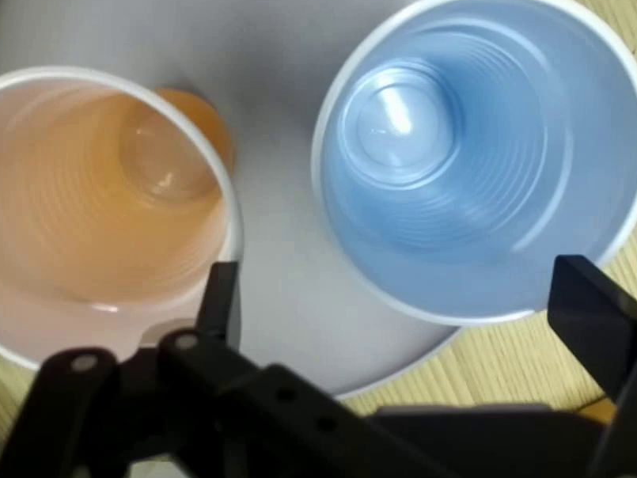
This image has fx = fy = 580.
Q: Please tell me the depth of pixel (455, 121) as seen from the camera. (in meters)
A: 0.265 meters
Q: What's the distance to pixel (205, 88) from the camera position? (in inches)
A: 10.5 inches
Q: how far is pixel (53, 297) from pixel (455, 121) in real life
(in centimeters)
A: 18.3 centimeters
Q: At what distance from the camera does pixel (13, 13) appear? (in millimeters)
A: 252 millimeters
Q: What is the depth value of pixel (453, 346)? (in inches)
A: 12.3 inches
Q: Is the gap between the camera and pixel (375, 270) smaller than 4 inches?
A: no
